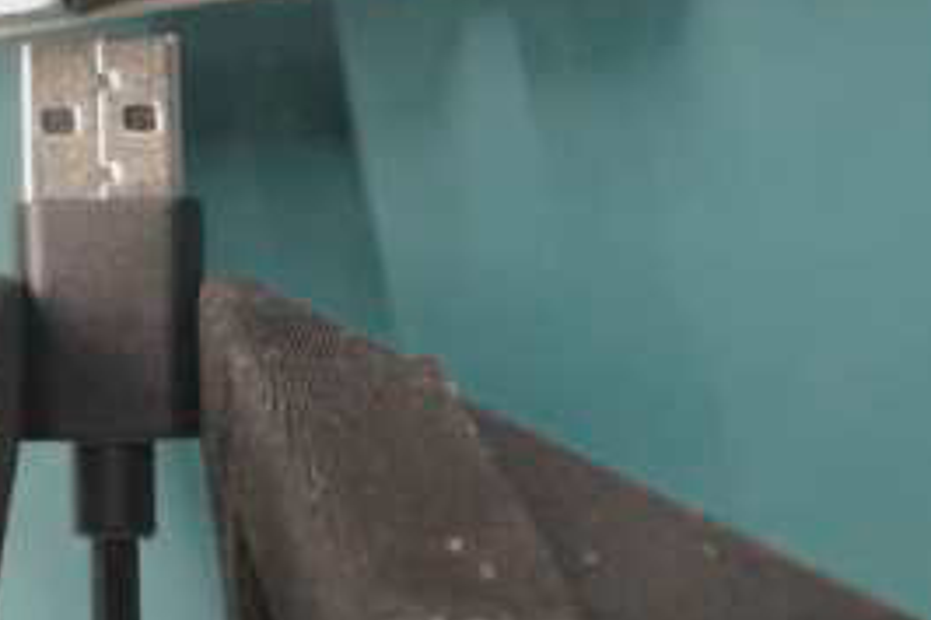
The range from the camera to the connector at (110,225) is 16 cm.
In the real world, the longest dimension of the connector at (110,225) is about 3 cm.
